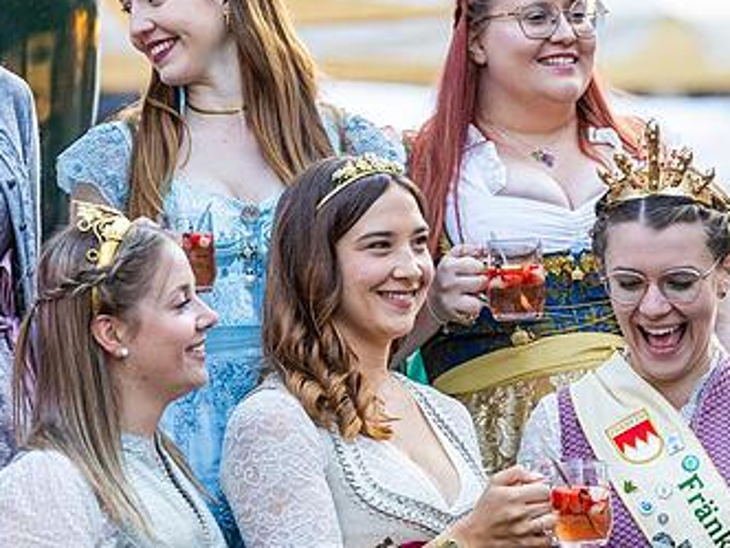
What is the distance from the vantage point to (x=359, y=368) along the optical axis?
357 inches

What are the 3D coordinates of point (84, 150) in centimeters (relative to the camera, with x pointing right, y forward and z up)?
(-57, 1000, 25)

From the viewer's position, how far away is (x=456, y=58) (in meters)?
10.2

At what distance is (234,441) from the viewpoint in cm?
889

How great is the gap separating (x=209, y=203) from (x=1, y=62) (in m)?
1.64

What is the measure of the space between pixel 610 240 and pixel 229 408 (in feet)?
3.15

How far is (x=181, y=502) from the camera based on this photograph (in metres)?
8.85

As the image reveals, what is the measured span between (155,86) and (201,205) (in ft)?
1.23

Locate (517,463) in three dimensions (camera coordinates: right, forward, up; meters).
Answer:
(0.29, 9.38, -0.36)

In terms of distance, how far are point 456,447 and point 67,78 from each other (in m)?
2.62

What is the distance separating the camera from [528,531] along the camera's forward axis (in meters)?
8.42

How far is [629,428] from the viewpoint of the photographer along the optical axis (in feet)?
29.9

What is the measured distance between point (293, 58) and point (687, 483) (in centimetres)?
154

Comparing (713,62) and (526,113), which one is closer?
(526,113)

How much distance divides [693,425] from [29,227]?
1.38m

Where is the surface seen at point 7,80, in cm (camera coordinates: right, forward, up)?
(-71, 982, 38)

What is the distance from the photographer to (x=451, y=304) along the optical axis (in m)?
9.45

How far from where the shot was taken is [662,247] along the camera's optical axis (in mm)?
9061

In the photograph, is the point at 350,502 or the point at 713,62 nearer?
the point at 350,502

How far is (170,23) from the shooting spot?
993 centimetres
